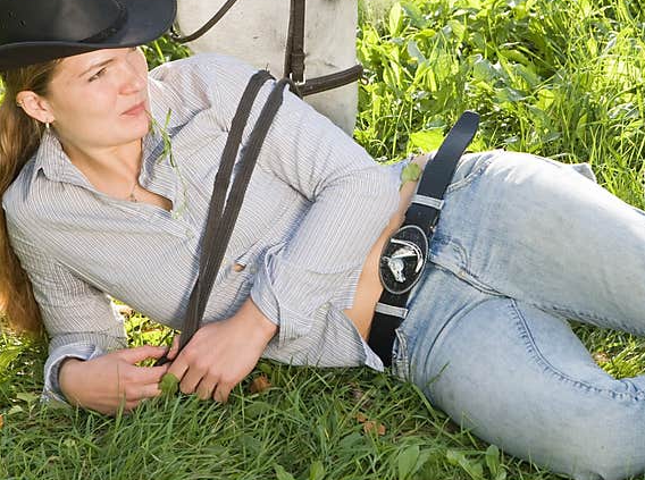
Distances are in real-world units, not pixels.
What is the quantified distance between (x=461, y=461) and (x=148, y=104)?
0.97m

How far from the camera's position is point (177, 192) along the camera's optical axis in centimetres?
513

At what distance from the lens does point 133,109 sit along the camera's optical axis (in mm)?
4974

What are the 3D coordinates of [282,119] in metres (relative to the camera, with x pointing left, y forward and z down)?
(0.08, 5.22, -0.25)

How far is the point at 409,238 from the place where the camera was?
5.11m

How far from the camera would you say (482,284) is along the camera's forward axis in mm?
5157

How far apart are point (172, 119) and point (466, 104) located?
2.94 metres

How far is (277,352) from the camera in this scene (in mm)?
5463

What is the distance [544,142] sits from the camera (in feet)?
25.1

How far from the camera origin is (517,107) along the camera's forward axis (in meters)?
7.91

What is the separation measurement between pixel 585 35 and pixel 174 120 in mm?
3532

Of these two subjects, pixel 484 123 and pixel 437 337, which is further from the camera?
pixel 484 123

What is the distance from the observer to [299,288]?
5027 mm

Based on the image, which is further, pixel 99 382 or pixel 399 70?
pixel 399 70

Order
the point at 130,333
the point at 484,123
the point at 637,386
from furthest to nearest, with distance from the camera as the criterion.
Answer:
the point at 484,123 → the point at 130,333 → the point at 637,386

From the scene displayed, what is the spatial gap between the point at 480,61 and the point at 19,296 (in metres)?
2.89

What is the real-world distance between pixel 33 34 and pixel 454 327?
3.48 ft

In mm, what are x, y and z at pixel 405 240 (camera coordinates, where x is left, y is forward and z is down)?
(-171, 5113, 0)

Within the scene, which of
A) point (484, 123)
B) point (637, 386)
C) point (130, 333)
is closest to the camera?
point (637, 386)

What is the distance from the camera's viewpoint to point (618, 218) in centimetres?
502

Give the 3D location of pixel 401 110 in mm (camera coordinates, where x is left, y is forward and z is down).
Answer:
(-258, 8148, -424)

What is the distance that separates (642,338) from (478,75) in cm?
275

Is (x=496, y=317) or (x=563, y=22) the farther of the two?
(x=563, y=22)
